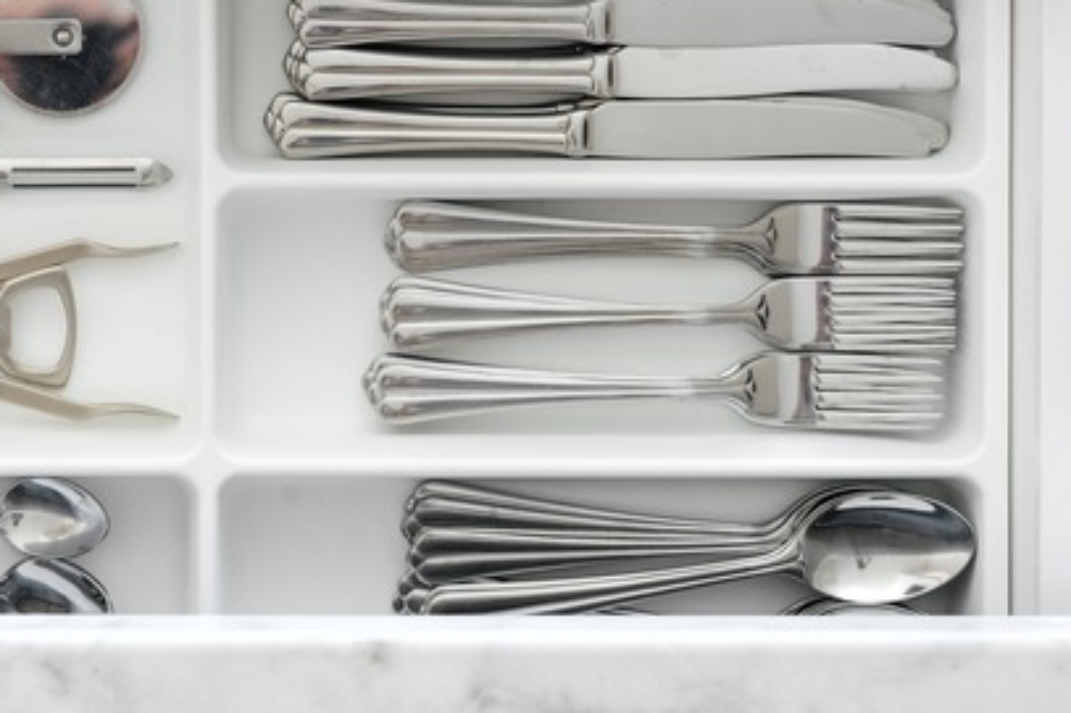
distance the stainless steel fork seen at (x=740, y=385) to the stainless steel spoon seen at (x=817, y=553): 0.063 m.
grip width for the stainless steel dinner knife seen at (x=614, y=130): 0.018 m.
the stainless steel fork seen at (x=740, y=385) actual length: 0.197 m.
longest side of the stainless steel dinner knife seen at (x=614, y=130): 0.232 m.
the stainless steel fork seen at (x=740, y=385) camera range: 0.948 m.
